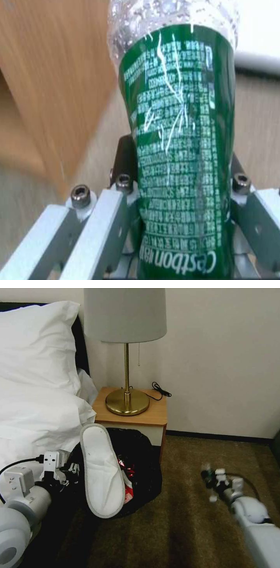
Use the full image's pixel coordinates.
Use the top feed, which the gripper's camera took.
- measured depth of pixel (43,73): 34 centimeters.
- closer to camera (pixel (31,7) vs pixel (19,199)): Pixel (31,7).
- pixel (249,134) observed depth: 50 centimeters.
